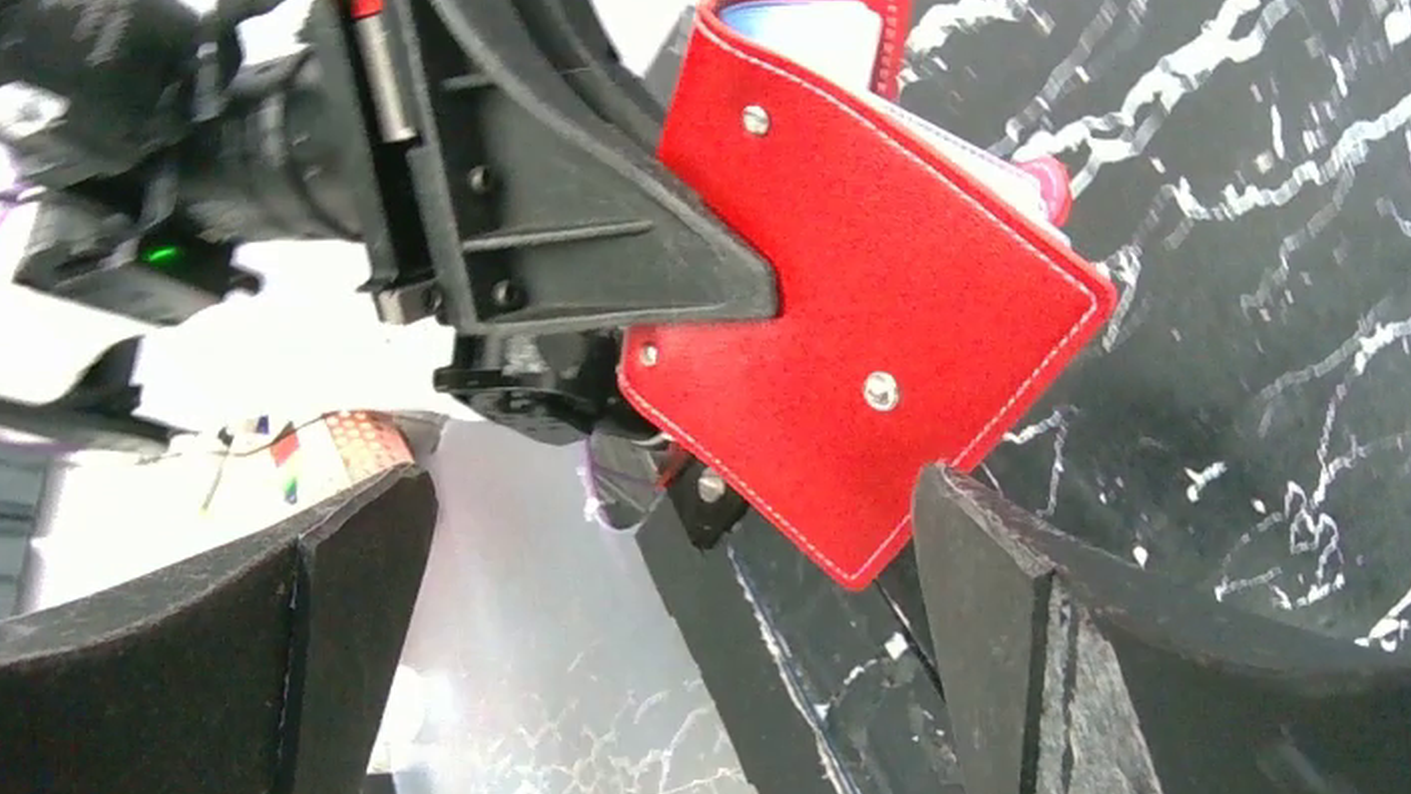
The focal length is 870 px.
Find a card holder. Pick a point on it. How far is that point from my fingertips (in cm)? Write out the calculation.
Where the fingertips would meet: at (667, 483), depth ≈ 14.9 cm
Card holder: at (945, 299), depth ≈ 17.8 cm
Forward = object depth − fingertip depth = 17.8 − 14.9 = 2.9 cm
Right of the fingertips ≈ 5.5 cm
Down from the fingertips ≈ -3.4 cm
Straight-line distance = √(forward² + right² + down²) = √(2.9² + 5.5² + (-3.4)²) = 7.1 cm
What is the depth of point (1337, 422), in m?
0.275
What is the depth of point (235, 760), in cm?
8.5
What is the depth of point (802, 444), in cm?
21.2
